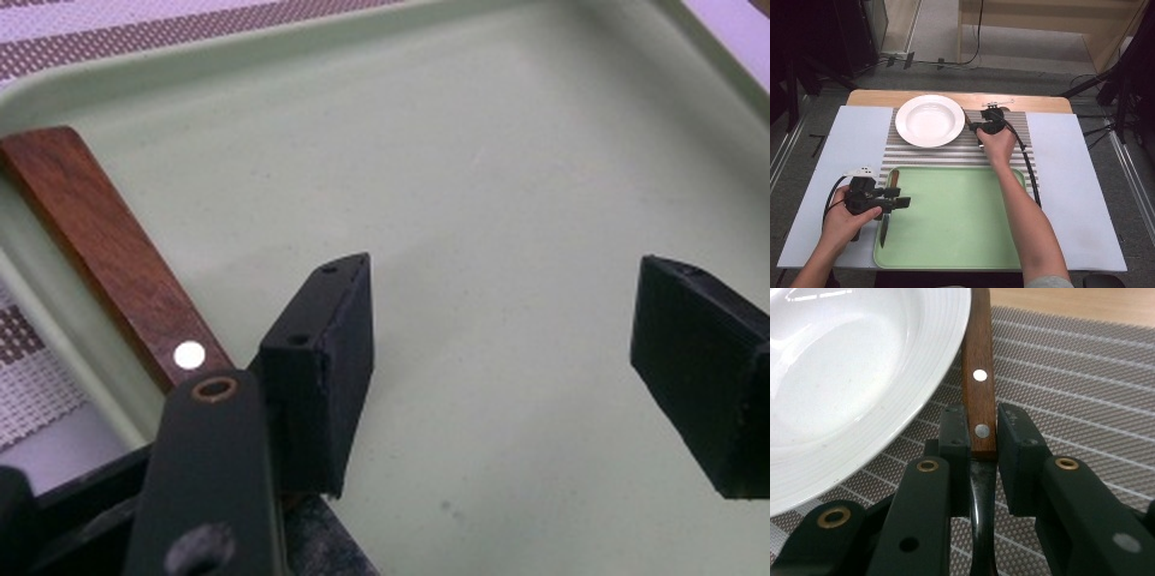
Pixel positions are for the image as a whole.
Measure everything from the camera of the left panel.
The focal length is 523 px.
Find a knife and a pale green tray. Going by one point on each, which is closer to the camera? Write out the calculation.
Knife: at (109, 258), depth ≈ 10.7 cm
Pale green tray: at (566, 144), depth ≈ 22.1 cm
Depths: 10.7 < 22.1
Closer: knife
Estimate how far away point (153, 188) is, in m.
0.130
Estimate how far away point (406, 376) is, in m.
0.138
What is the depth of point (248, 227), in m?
0.137
